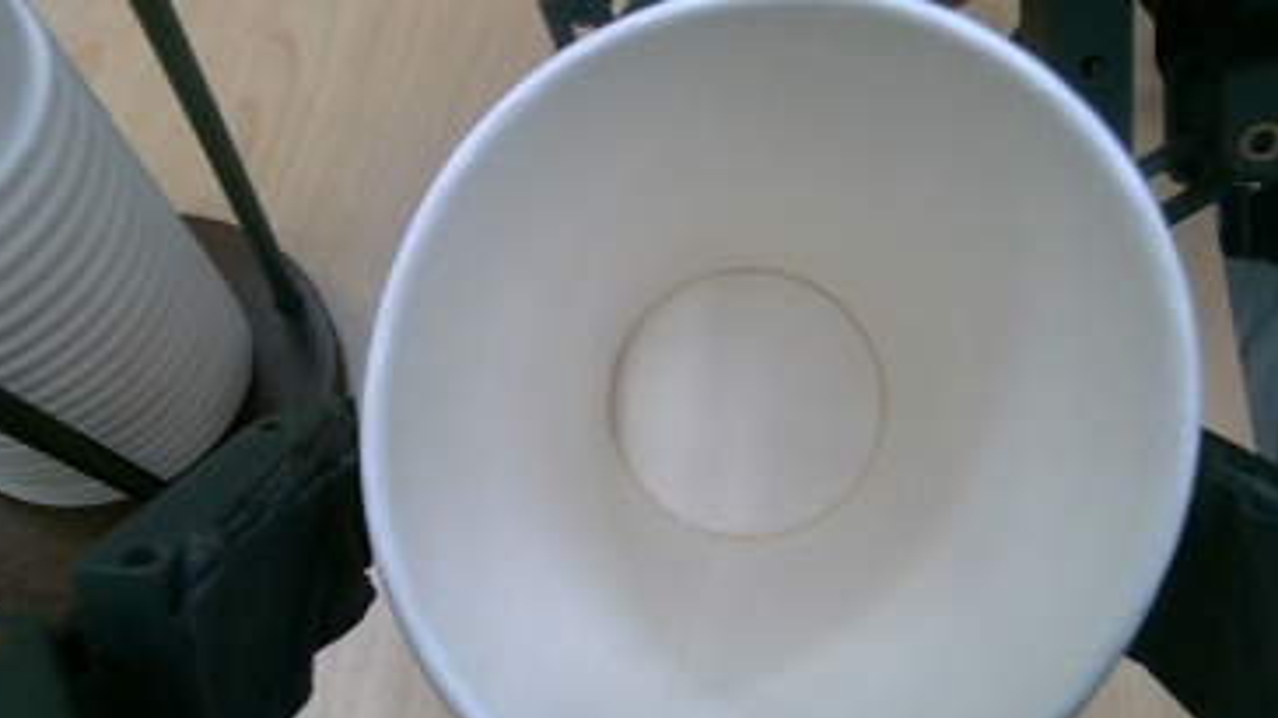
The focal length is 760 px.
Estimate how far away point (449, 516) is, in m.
0.07
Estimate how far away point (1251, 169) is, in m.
0.10
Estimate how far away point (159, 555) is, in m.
0.06
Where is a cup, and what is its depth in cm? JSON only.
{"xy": [765, 404], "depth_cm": 10.7}
